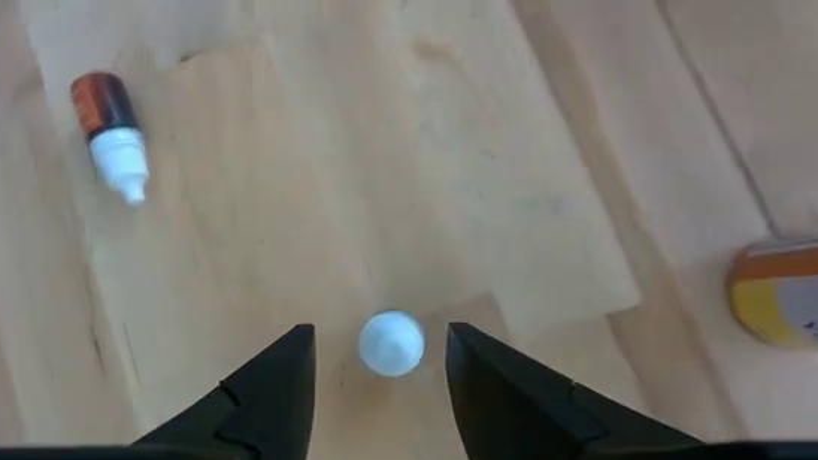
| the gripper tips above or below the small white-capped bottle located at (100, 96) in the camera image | Below |
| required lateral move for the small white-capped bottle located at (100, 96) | Left |
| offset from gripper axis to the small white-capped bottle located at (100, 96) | 9.8 cm to the left, 5.2 cm up |
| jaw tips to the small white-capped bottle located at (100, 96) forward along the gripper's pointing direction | 8.6 cm |
